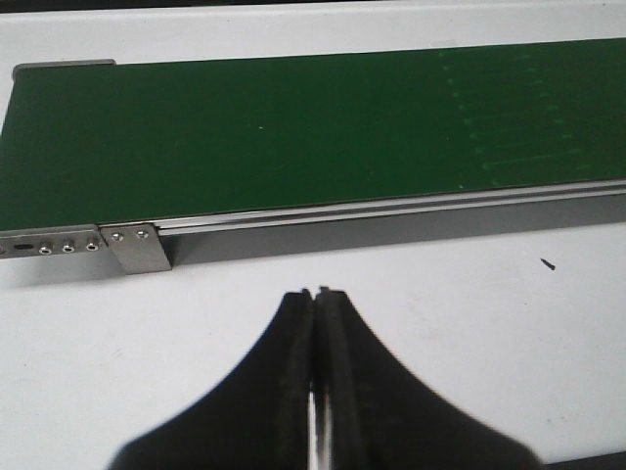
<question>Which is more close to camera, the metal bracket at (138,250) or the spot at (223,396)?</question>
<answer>In the comparison between the metal bracket at (138,250) and the spot at (223,396), the closer to the camera is the spot at (223,396).</answer>
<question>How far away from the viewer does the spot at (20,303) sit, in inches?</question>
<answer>The distance between the lens and the spot at (20,303) is 13.9 in.</answer>
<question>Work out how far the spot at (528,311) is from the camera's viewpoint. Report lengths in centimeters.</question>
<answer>Relative to the camera, the spot at (528,311) sits at a depth of 36.8 cm.</answer>
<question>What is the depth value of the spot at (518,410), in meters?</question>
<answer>The spot at (518,410) lies at roughly 0.330 m from the camera.</answer>
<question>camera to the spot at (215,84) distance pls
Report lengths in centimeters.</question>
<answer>The depth of the spot at (215,84) is 38.3 cm.</answer>
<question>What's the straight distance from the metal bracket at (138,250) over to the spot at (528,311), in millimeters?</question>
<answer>The Euclidean distance from the metal bracket at (138,250) to the spot at (528,311) measures 293 mm.</answer>
